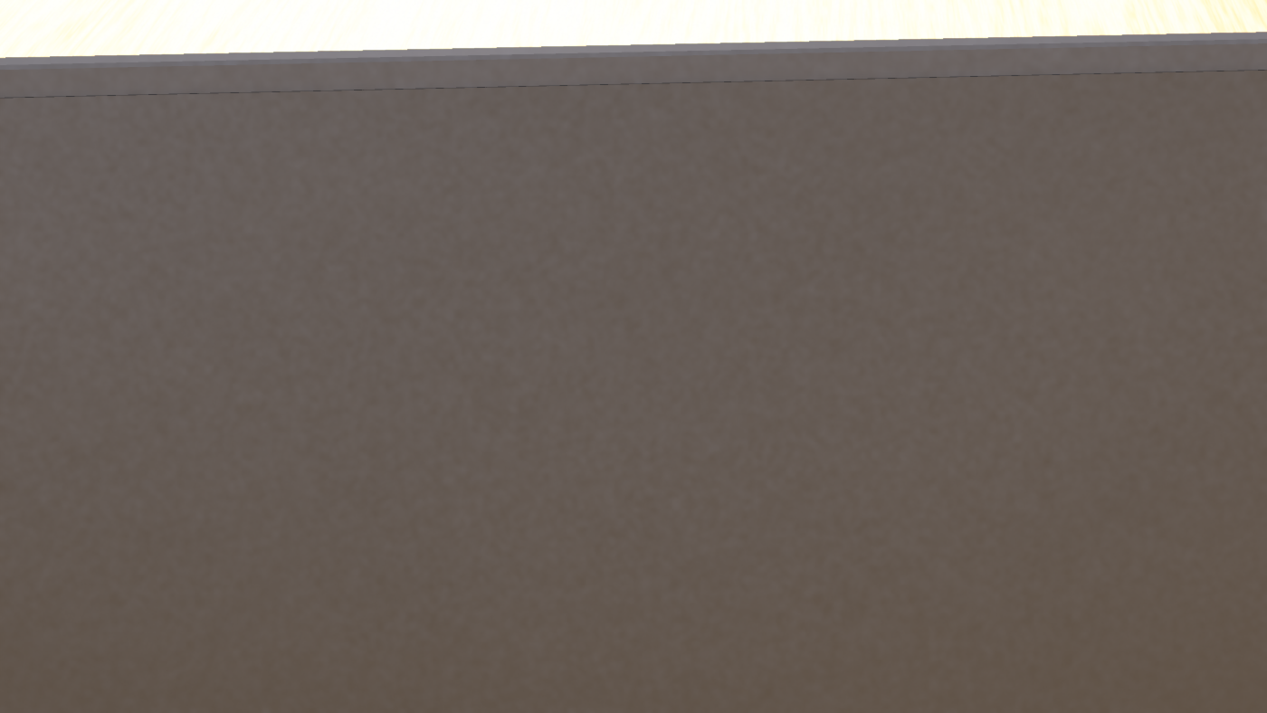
the spot at (1012, 567) distance to camera = 756 mm
farther item, the spot at (214, 32) vs the spot at (974, 104) = the spot at (214, 32)
the spot at (914, 101) z distance from camera = 678 mm
the spot at (1137, 603) z distance from camera = 768 mm
the spot at (1239, 396) depth value = 736 mm
Euclidean the spot at (1012, 567)–the spot at (974, 104) = 160 mm
the spot at (256, 700) camera depth = 748 mm
